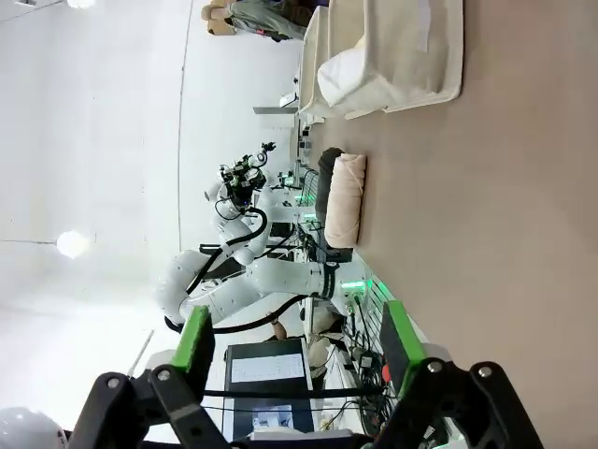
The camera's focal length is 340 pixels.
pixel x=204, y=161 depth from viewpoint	482 cm
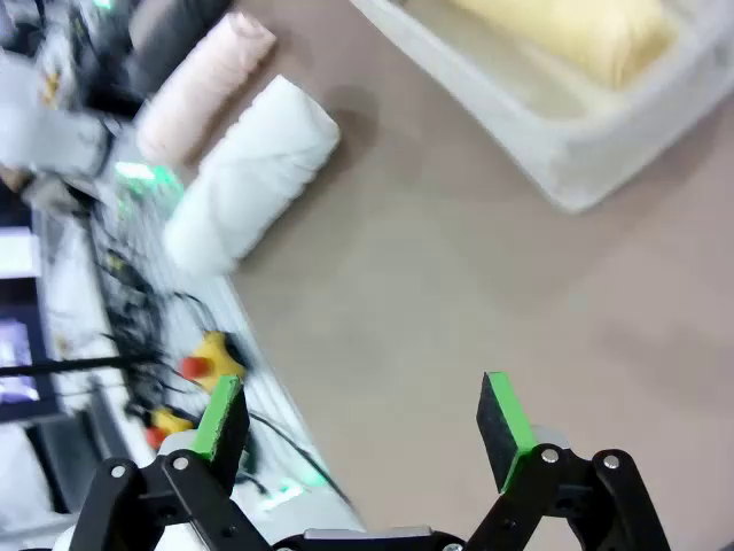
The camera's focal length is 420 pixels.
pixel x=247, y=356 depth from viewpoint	65 cm
